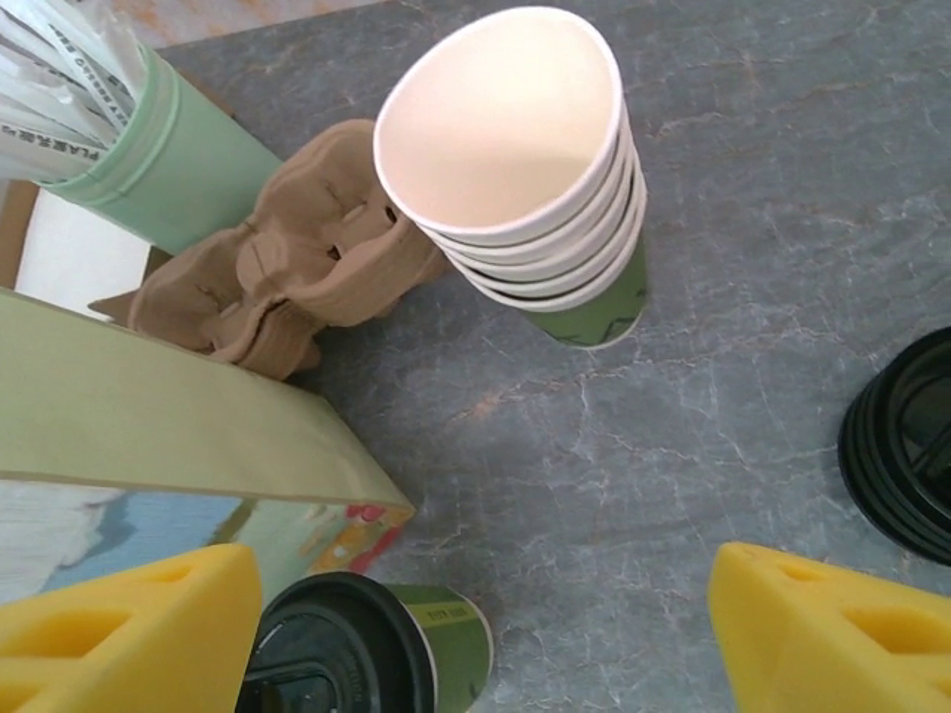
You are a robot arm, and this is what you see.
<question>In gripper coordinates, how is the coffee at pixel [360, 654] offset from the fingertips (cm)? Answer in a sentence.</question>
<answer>It needs 4.4 centimeters to the left, 11.8 centimeters down and 7.2 centimeters forward.</answer>
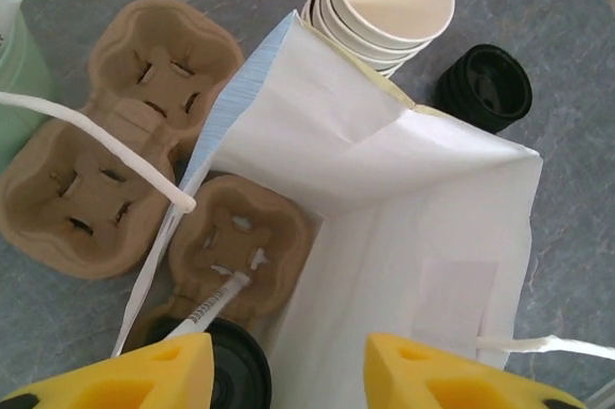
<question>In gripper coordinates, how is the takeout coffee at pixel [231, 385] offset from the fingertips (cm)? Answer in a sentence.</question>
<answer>It needs 3.2 centimeters to the left, 13.5 centimeters down and 10.3 centimeters forward.</answer>
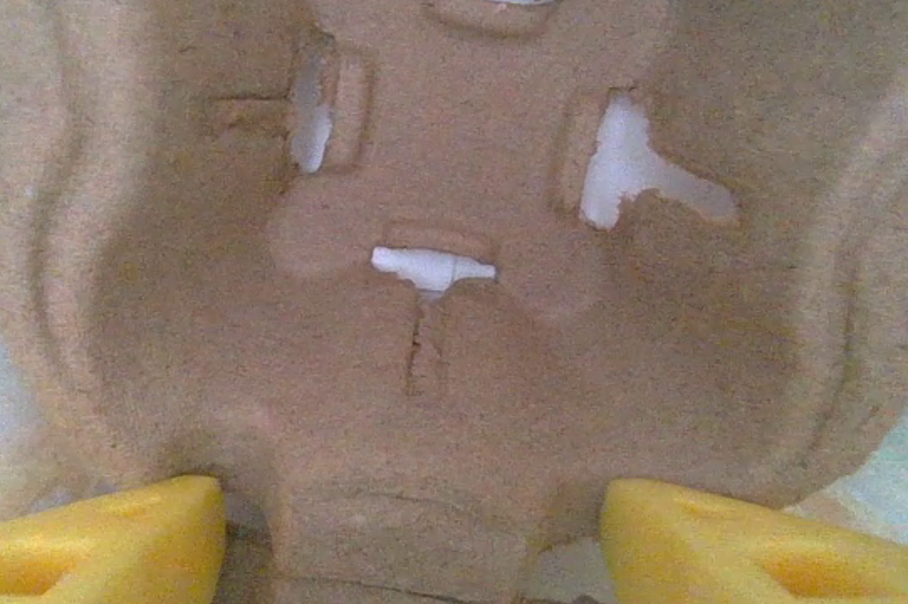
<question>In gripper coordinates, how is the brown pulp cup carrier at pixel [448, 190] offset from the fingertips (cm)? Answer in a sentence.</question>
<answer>It needs 0.6 centimeters to the right, 3.4 centimeters up and 3.4 centimeters forward.</answer>
